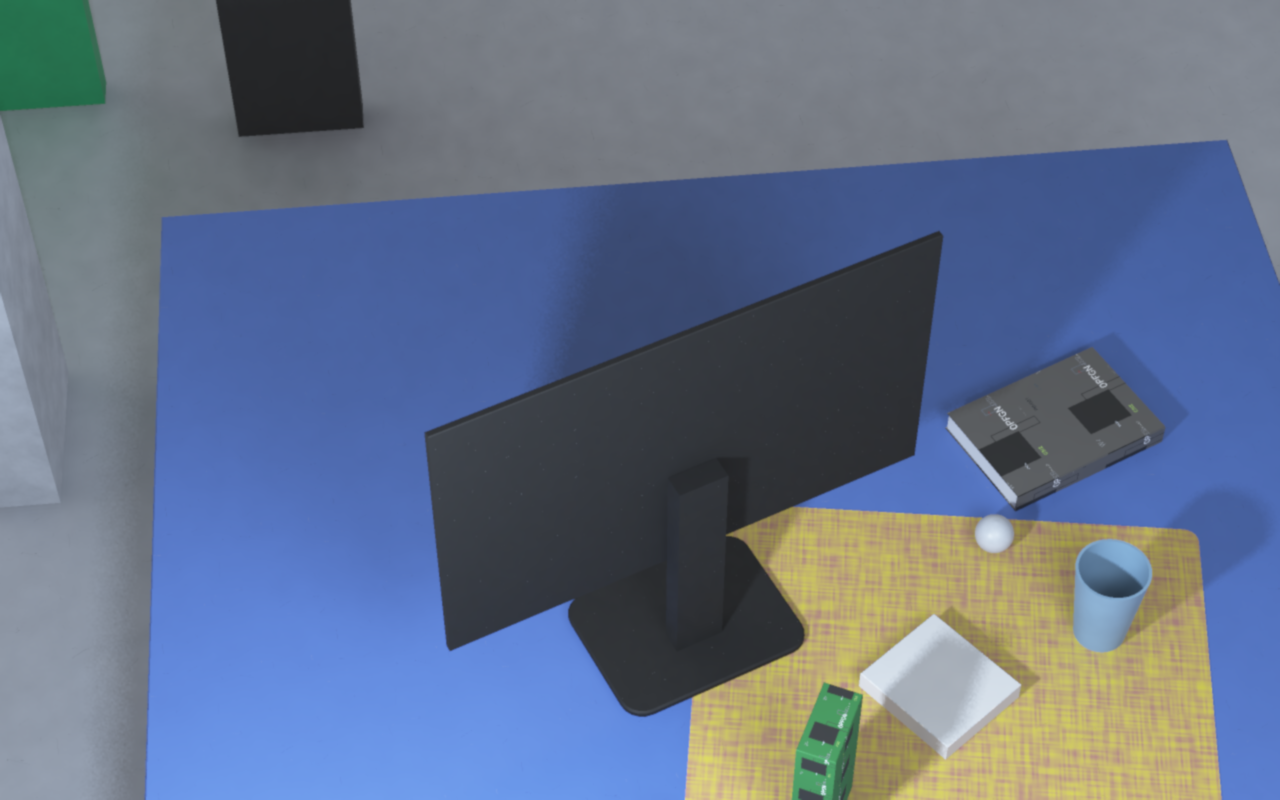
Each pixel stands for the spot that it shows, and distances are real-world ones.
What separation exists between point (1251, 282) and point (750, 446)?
0.840 meters

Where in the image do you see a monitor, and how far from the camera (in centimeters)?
[681,477], 249.7 centimeters

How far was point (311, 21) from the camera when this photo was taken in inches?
163.31

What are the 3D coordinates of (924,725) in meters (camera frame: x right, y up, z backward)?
(0.296, -0.338, -2.610)

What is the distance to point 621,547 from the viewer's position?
2.546 m

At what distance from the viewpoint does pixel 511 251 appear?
3.086 m

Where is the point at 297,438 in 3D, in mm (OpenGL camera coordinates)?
(-395, -44, -2894)

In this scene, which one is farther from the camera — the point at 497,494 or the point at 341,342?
the point at 341,342

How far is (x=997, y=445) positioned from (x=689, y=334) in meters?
0.626

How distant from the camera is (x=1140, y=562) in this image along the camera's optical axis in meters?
2.650

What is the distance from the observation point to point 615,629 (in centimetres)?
270.7

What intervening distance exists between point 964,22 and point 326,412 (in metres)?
1.989

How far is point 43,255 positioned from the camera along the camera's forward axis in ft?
13.618

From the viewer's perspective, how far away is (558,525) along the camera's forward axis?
97.07 inches

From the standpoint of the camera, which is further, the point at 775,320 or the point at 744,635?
the point at 744,635

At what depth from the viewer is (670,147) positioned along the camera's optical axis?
431.5cm

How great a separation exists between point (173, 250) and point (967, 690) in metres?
1.132

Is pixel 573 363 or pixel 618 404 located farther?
pixel 573 363

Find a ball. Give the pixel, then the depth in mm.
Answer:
[994,533], 2755 mm
